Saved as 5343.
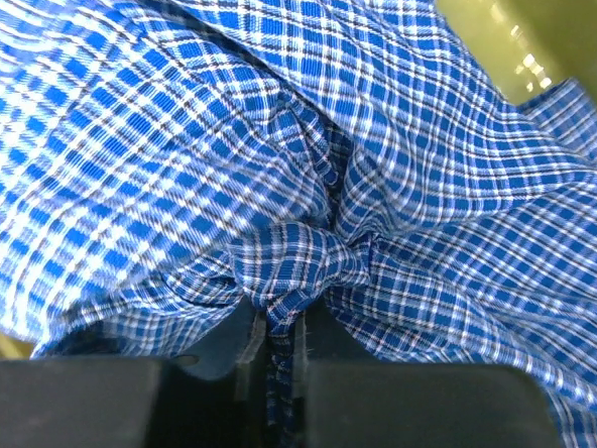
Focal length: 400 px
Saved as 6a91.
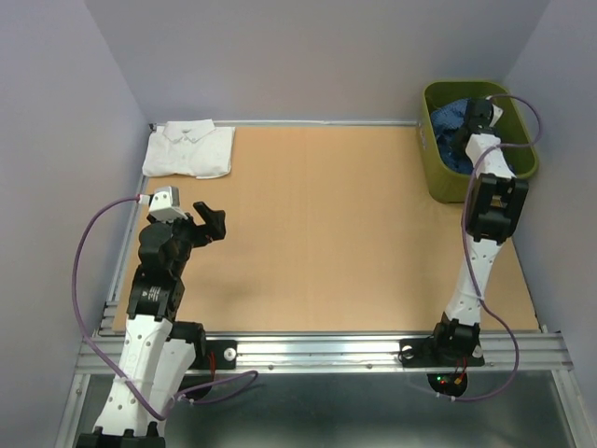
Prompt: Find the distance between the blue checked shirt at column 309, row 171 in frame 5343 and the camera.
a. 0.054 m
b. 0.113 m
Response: b. 0.113 m

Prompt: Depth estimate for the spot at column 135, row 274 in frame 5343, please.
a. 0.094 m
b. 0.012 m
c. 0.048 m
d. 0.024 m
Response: a. 0.094 m

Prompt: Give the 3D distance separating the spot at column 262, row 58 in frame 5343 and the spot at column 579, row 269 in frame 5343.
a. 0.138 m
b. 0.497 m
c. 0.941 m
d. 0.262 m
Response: a. 0.138 m

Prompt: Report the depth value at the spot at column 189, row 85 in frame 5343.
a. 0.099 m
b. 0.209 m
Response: a. 0.099 m

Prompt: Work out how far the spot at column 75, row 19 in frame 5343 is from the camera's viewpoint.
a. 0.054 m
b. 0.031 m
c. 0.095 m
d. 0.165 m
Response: c. 0.095 m

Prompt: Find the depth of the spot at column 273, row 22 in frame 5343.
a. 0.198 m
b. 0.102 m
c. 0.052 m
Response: b. 0.102 m

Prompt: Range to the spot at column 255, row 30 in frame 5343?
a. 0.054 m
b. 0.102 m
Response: b. 0.102 m

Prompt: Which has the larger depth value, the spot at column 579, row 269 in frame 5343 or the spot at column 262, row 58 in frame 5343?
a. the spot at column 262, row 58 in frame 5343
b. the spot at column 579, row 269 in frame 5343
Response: b. the spot at column 579, row 269 in frame 5343

